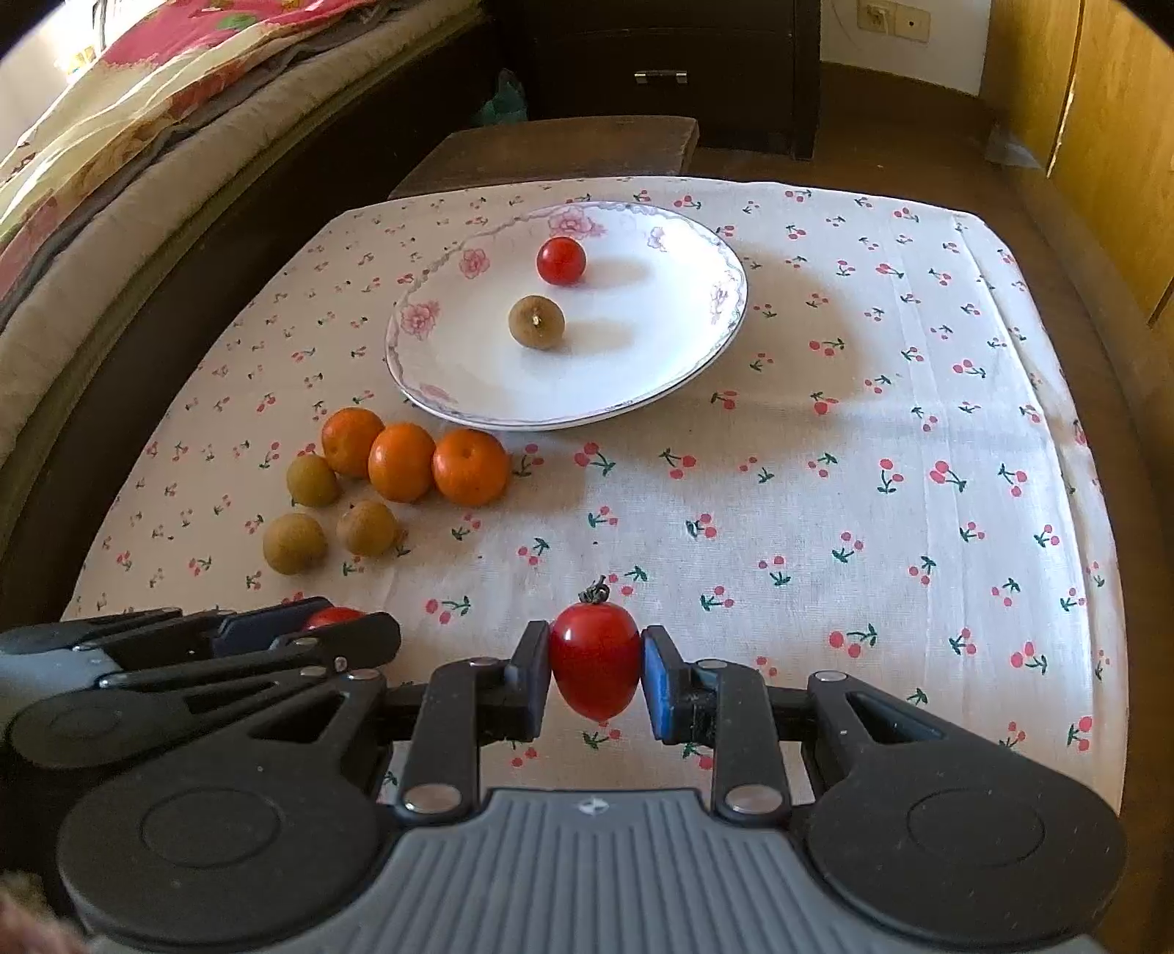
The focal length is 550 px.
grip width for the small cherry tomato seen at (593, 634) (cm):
2.5
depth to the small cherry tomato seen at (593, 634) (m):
0.132
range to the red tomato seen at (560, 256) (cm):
28.0
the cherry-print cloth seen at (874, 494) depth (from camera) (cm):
20.7
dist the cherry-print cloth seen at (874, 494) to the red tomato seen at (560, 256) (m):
0.204
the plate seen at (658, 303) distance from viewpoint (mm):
274
